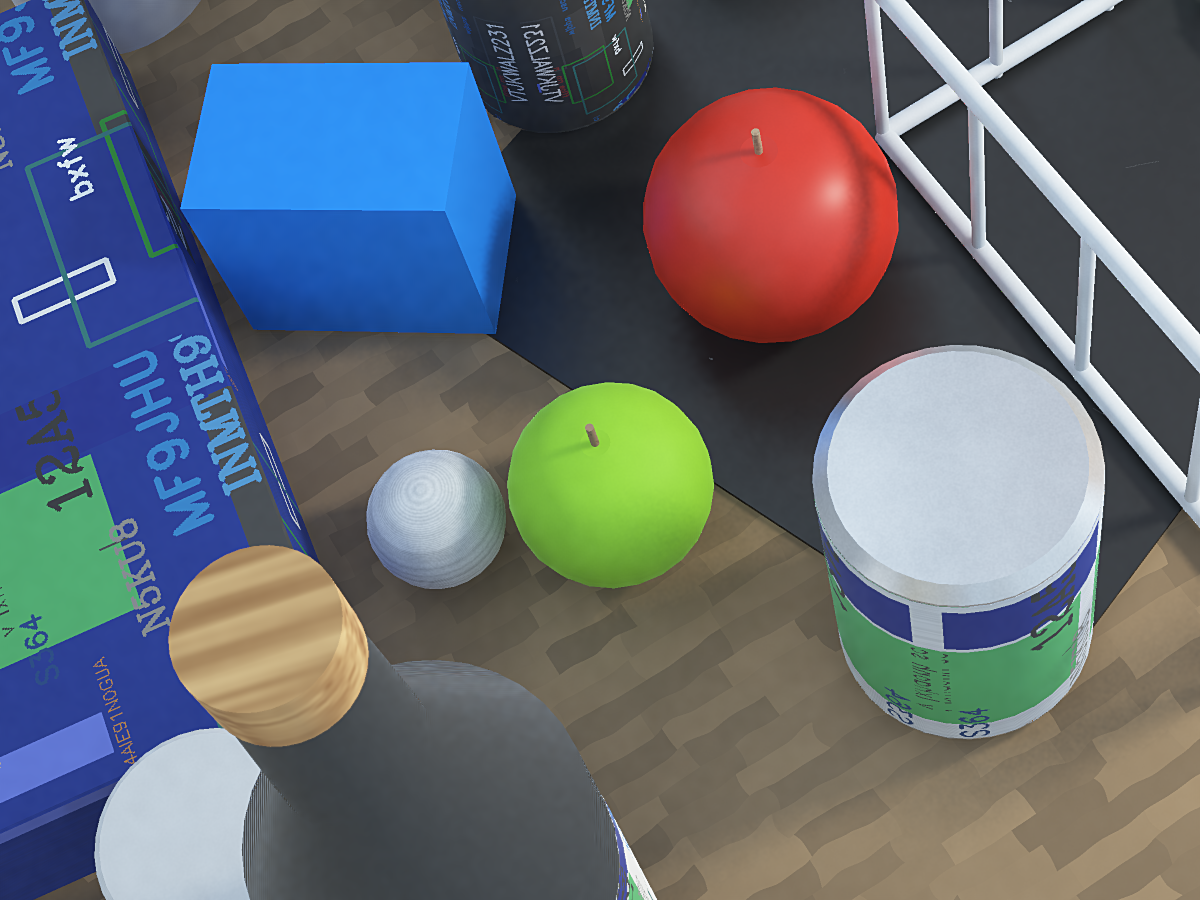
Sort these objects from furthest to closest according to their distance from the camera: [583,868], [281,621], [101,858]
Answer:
[101,858], [583,868], [281,621]

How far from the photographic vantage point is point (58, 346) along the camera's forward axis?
0.71 metres

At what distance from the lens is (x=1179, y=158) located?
0.73 m

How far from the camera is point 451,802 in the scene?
0.43m

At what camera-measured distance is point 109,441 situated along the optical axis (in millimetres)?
690

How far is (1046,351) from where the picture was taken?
710mm

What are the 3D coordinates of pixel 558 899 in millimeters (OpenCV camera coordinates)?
(-8, 92, 464)

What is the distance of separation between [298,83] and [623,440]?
15.9 cm

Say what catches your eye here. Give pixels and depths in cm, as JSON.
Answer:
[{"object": "bottle", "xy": [386, 754], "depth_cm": 40.9}, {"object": "can", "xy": [961, 537], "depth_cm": 56.9}]

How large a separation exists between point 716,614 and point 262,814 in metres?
0.26

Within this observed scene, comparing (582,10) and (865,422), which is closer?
(865,422)

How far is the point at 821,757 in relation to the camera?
66.6 centimetres

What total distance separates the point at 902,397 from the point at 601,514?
106 mm

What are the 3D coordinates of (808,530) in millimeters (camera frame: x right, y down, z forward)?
(64, 25, 697)

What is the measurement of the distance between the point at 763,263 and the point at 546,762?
24.4cm

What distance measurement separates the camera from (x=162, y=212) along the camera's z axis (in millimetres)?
725

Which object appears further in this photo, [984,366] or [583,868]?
[984,366]

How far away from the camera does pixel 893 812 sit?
655mm
